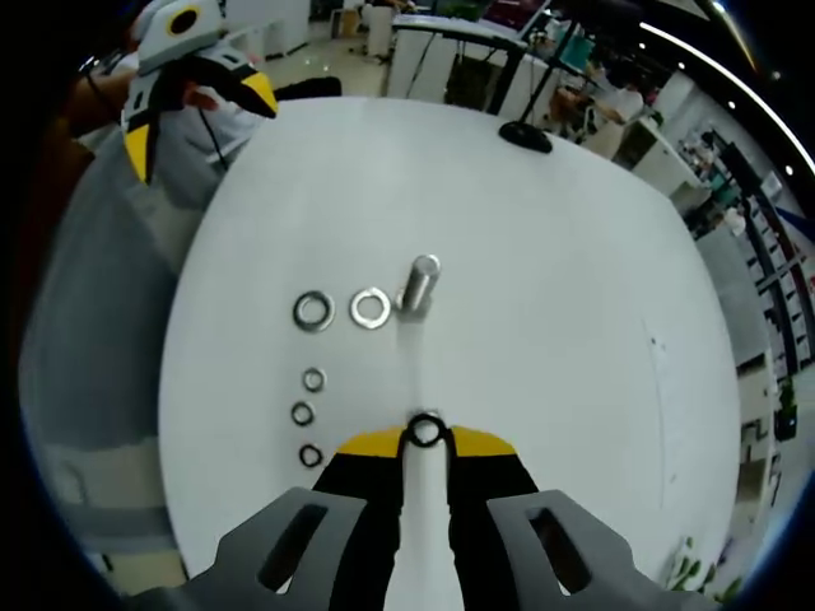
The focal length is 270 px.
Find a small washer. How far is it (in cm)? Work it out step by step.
Location: (372, 293)
Endpoints: (370, 288), (370, 329)
Size in the image = 329 − 288 = 41 px
Physical size ≈ 3.6 cm
Depth = focal length × physical size ÷ size in the image = 270 × 3.6 ÷ 41 = 23.7 cm
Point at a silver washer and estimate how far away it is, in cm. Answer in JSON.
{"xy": [312, 376], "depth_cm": 19.2}
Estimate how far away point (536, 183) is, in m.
0.348
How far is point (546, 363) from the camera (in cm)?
23.1
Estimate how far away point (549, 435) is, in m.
0.203
